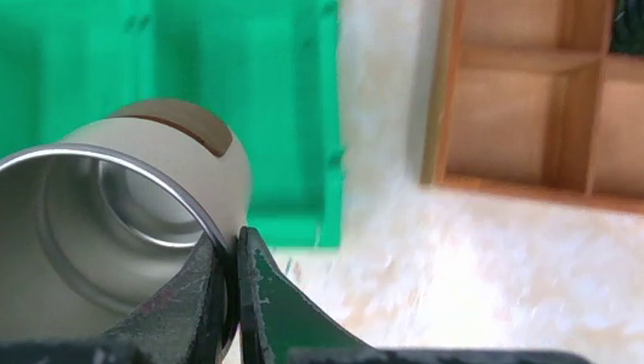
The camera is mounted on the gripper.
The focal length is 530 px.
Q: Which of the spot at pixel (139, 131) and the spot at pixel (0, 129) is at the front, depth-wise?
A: The spot at pixel (139, 131) is closest.
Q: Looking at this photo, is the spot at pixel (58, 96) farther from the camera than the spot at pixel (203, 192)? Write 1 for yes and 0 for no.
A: 1
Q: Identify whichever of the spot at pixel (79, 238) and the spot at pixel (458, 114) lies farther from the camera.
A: I'd go with the spot at pixel (458, 114).
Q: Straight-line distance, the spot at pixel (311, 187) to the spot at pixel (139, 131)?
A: Looks like 251 mm.
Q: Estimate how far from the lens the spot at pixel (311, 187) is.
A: About 380 mm.
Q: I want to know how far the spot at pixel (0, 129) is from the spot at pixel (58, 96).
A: My estimate is 60 mm.
